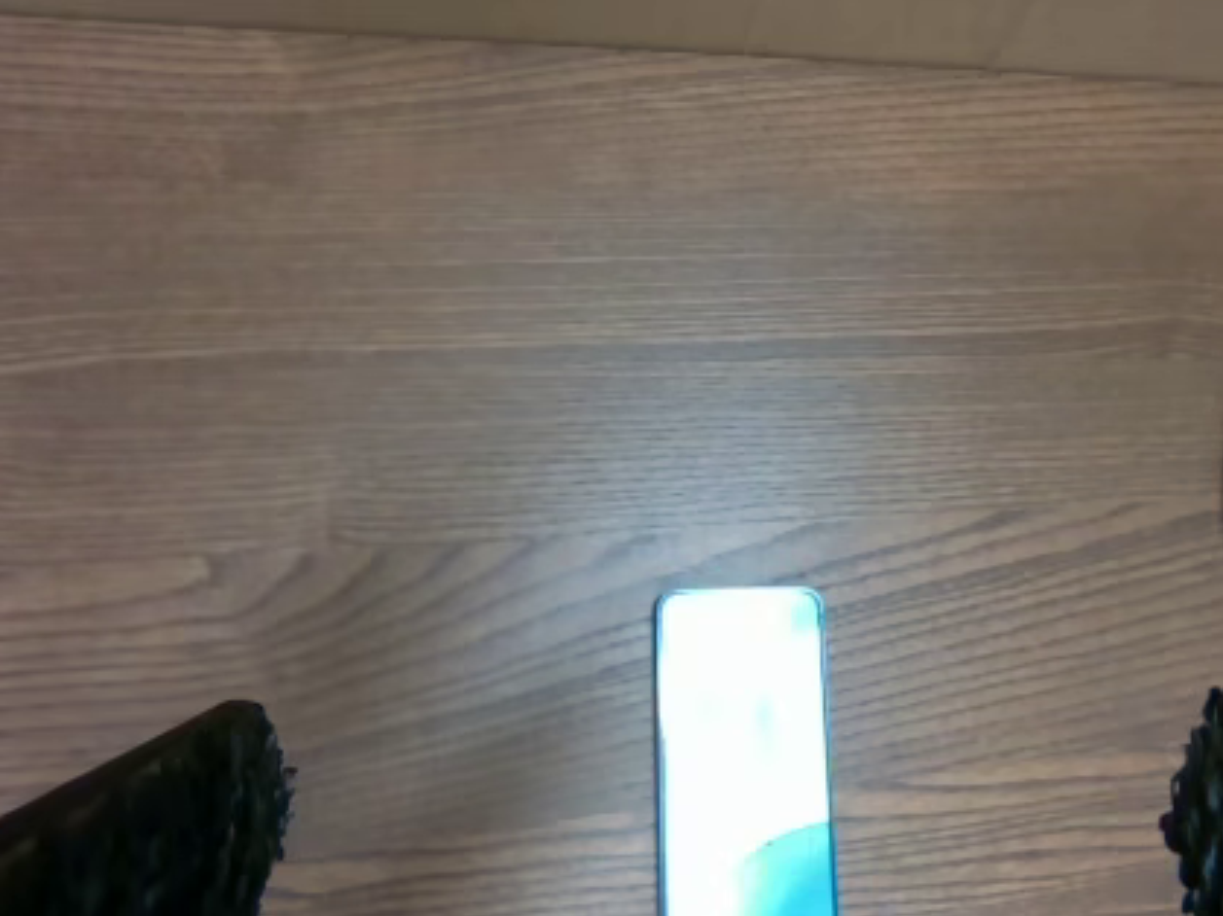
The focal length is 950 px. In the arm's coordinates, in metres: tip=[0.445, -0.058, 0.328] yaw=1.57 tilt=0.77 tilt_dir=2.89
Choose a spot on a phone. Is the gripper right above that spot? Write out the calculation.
Phone: pixel (739, 654)
Spot straight below the gripper: (557, 713)
Offset right in the picture ≈ 0.078 m
Offset up in the picture ≈ 0.025 m
Picture right, in the arm's axes = (cos(yaw), sin(yaw)) = (cos(1.57), sin(1.57)) = (0.001, 1.000)
Picture up, in the arm's axes = (-sin(yaw), cos(yaw)) = (-1.000, 0.001)
Move = offset right × picture right + offset up × picture up = 0.078 × (0.001, 1.000) + 0.025 × (-1.000, 0.001) = (-0.025, 0.078) m
Goal = tip + move = (0.445, -0.058) + (-0.025, 0.078) = (0.420, 0.020) m
Length of the move = √((-0.025)² + 0.078²) = 0.082 m
Lined up (within 0.02 m)? 0.082 ≥ 0.02, so no
